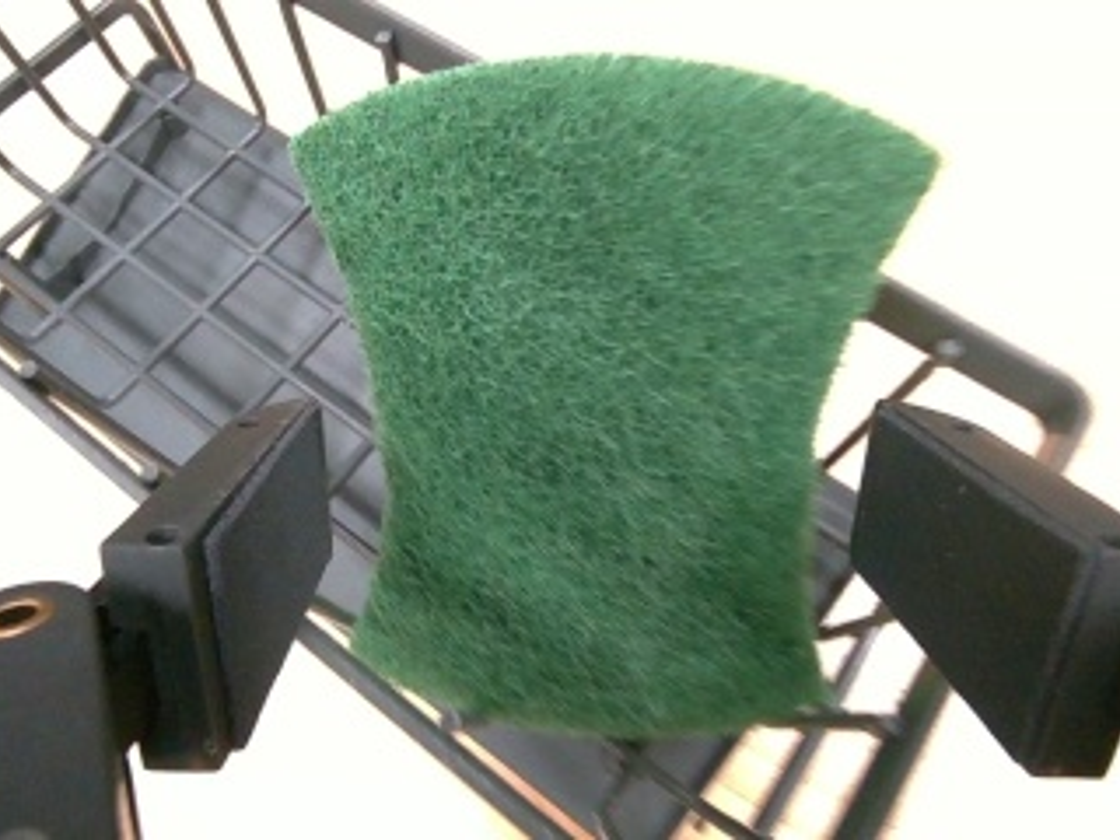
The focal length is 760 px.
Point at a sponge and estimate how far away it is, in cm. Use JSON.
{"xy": [614, 218], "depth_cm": 10.3}
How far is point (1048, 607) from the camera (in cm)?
6.5
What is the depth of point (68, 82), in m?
0.268
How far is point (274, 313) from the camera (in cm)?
20.9
